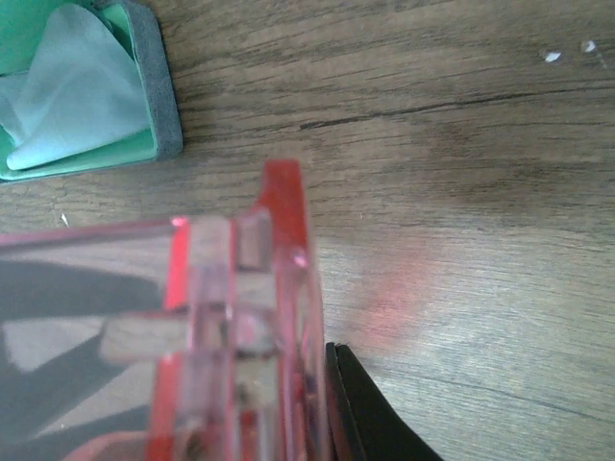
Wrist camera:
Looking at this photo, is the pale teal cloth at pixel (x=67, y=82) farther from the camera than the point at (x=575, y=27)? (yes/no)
yes
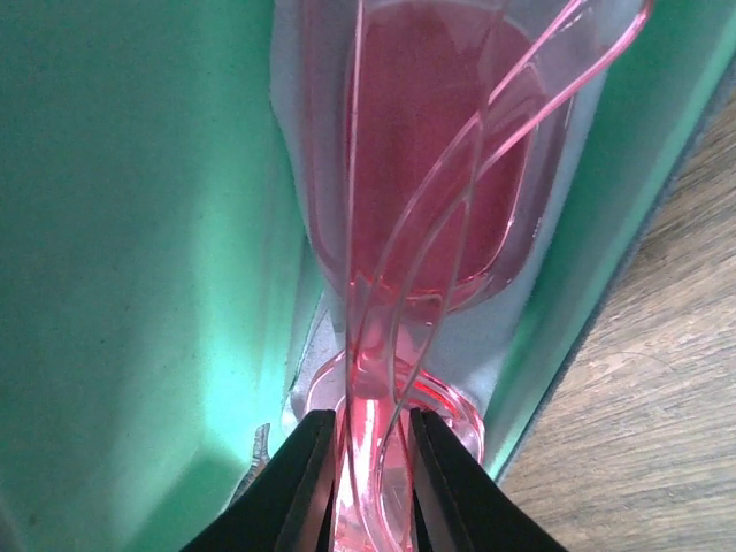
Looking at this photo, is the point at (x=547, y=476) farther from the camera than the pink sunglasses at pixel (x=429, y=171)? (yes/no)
yes
